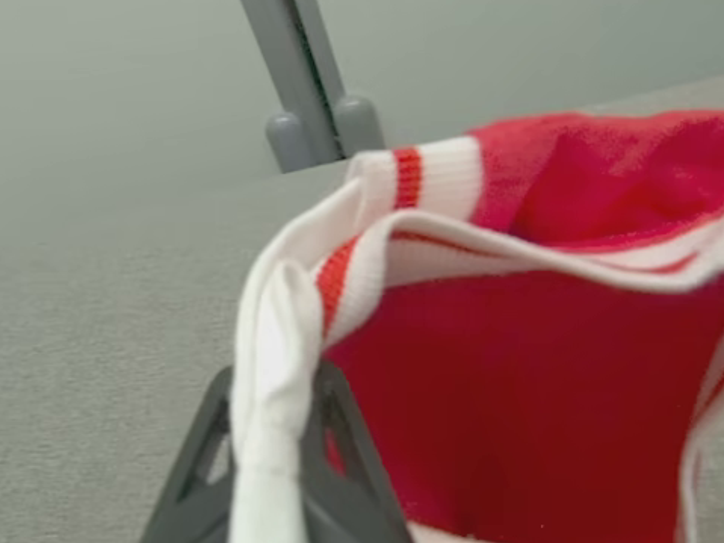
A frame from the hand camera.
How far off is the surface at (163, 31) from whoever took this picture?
around 0.678 meters
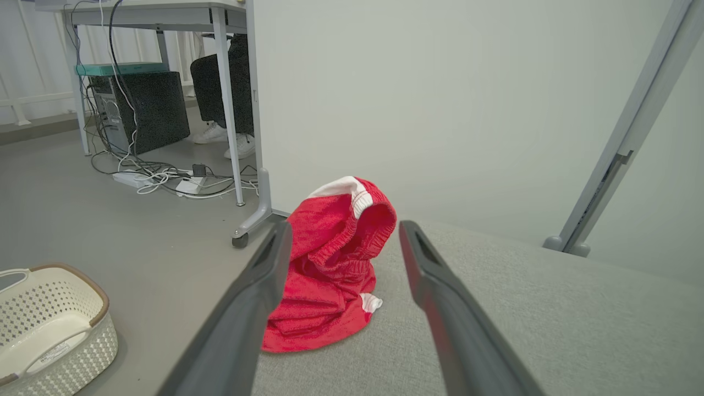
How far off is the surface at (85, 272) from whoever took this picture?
around 0.777 meters
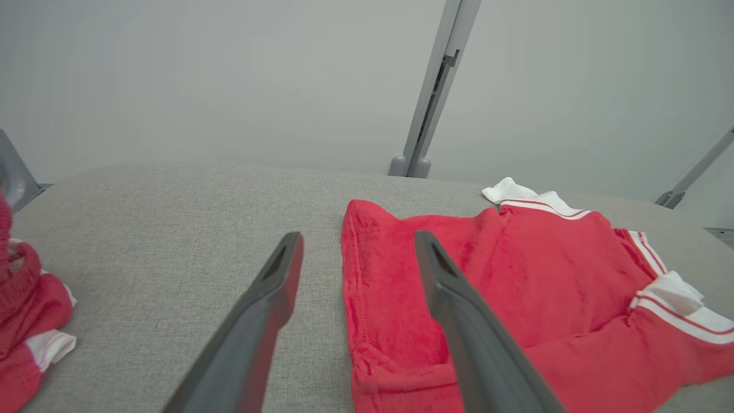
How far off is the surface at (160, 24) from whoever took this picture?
around 0.492 meters
